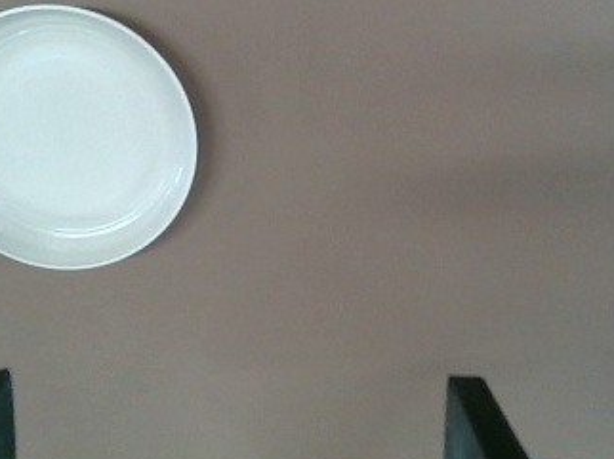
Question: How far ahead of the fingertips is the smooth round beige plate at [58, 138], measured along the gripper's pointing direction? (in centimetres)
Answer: I'd say 38.8 cm.

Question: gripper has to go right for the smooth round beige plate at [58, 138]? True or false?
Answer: false

